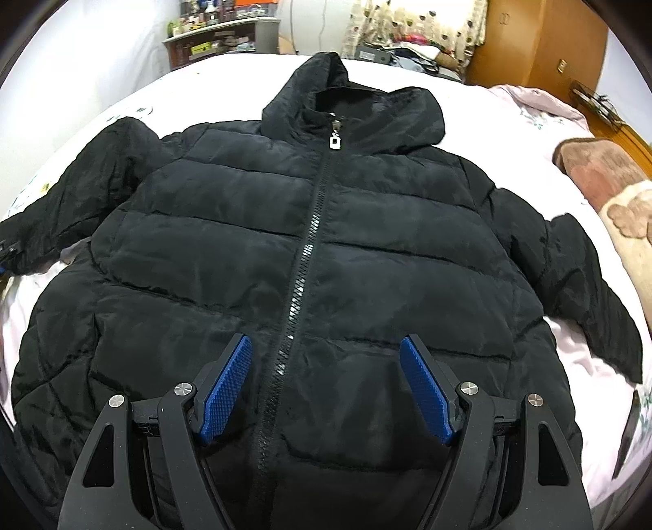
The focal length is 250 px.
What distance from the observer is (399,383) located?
12.5cm

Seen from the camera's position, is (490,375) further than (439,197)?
No

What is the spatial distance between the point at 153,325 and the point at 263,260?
0.278ft

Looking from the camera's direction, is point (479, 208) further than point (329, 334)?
Yes

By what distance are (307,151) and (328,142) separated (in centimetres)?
3.9

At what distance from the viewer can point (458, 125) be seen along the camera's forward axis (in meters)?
0.427

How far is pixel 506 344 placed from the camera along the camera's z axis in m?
0.142

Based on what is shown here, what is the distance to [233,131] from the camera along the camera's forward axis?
255 mm

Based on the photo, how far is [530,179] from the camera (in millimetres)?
346

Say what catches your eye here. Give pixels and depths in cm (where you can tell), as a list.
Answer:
- brown-and-cream blanket [607, 179]
- black hooded puffer jacket [310, 253]: 17.7 cm
- zipper [302, 277]: 16.3 cm
- wooden wardrobe [538, 45]

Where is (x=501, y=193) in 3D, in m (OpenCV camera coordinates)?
(0.219, -0.099, 0.243)

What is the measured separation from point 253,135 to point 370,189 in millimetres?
149

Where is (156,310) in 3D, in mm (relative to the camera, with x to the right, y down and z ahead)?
(-105, 24, 131)

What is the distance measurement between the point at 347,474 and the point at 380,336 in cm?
8.2

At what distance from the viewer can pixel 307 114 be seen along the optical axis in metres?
0.287

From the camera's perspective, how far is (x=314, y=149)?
252 mm

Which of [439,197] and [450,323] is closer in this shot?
[450,323]

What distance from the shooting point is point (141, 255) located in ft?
0.489
